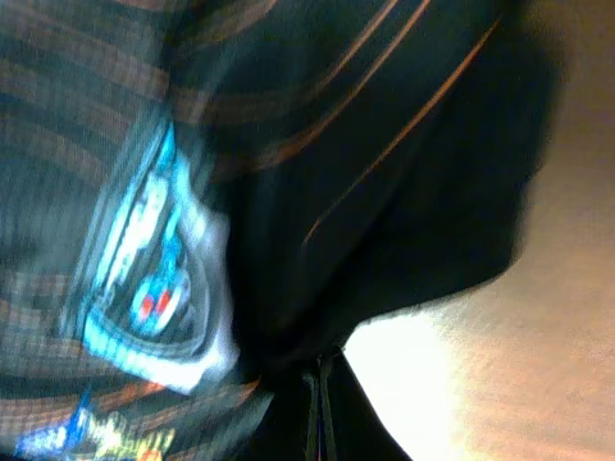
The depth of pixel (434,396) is 119 mm.
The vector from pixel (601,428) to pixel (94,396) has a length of 139 mm.
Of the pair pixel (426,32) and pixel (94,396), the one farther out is pixel (94,396).
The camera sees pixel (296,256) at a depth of 102 mm.
